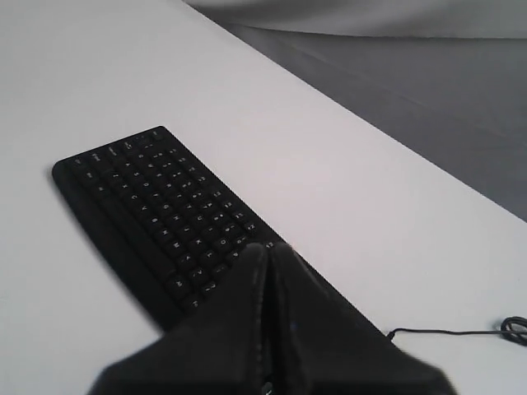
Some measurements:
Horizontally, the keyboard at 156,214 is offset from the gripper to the left.
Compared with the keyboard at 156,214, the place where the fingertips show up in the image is lower.
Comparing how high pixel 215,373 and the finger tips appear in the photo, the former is lower.
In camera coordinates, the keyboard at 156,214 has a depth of 41.4 cm.
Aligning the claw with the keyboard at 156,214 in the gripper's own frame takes 10.6 cm to the left and 10.3 cm down.
